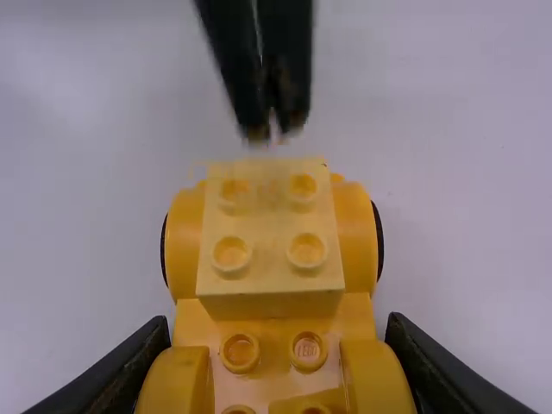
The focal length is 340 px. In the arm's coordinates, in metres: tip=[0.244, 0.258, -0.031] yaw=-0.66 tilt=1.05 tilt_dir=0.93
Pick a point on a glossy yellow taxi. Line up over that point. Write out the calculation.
Glossy yellow taxi: at (269, 346)
Spot straight below the gripper: (279, 335)
Offset right in the image ≈ -0.001 m
Offset up in the image ≈ -0.006 m
Image right, in the arm's axes = (cos(yaw), sin(yaw)) = (cos(-0.66), sin(-0.66)) = (0.790, -0.613)
Image up, in the arm's axes = (-sin(yaw), cos(yaw)) = (0.613, 0.790)
Move = offset right · image right + offset up · image up = -0.001 · (0.790, -0.613) + (-0.006) · (0.613, 0.790) = (-0.004, -0.004) m
Goal = tip + move = (0.244, 0.258) + (-0.004, -0.004) = (0.240, 0.254) m
Distance to move = √((-0.004)² + (-0.004)²) = 0.006 m
Lined up before the move (within 0.02 m)? 0.006 < 0.02, so yes
